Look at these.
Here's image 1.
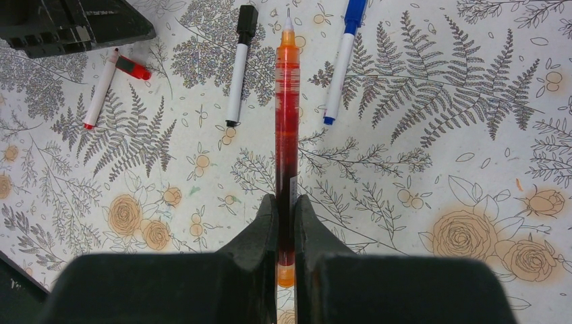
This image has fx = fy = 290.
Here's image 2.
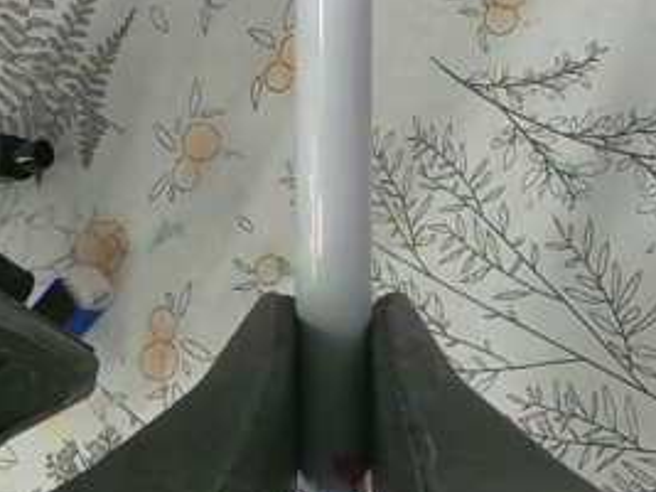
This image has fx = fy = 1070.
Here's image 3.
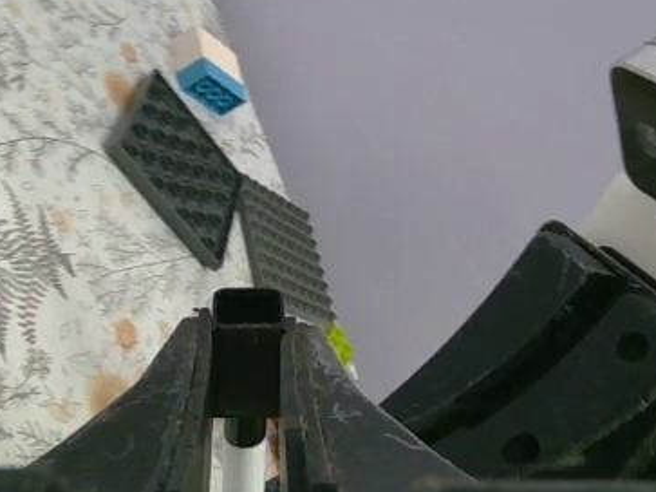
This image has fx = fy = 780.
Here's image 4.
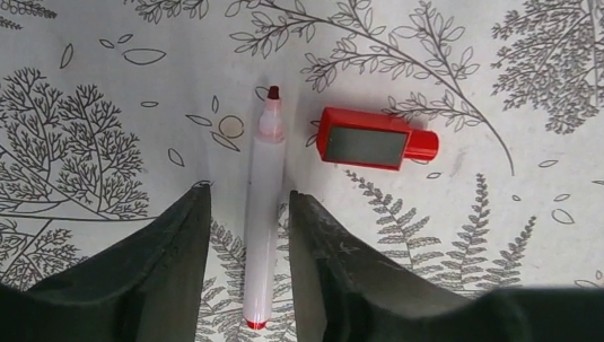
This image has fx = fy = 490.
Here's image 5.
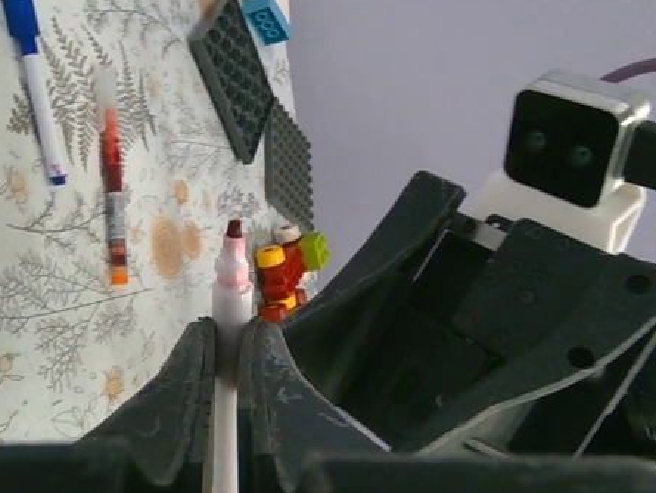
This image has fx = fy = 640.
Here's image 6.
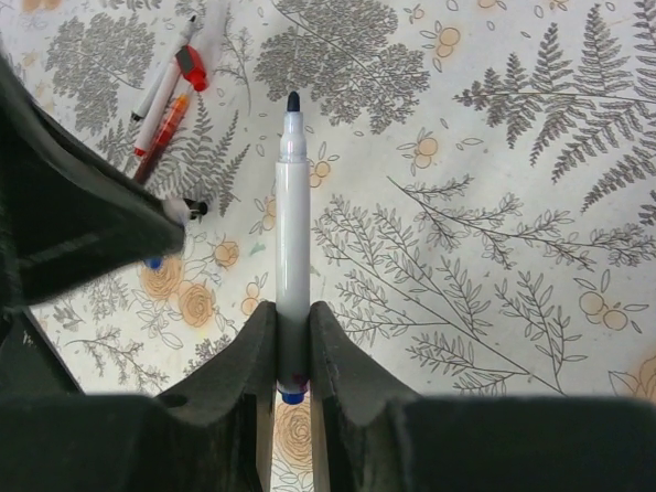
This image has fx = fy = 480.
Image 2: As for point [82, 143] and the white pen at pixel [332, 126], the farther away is point [82, 143].
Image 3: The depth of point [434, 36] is 806 mm.
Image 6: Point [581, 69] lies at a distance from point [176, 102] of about 246 mm.
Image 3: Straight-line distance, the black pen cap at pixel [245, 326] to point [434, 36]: 719 mm.
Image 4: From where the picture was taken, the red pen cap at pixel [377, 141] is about 136 mm away.
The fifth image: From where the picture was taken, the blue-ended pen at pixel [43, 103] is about 327 mm away.
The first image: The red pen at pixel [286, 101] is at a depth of 113 mm.
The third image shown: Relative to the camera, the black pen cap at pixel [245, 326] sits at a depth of 134 mm.
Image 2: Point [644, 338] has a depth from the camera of 232 mm.
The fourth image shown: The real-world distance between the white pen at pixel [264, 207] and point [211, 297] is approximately 43 mm.
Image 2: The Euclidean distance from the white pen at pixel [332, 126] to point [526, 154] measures 133 mm.
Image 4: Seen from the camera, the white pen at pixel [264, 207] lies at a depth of 152 mm.
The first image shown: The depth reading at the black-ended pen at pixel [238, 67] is 246 mm.
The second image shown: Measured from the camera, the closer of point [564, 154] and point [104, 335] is point [564, 154].
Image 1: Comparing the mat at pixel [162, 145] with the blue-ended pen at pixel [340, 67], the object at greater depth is the mat.
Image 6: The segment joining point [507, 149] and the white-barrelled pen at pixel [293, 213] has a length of 146 mm.
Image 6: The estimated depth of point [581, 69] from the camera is 223 mm.
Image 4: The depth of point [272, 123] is 138 mm.
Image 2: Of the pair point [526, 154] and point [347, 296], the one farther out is point [526, 154].
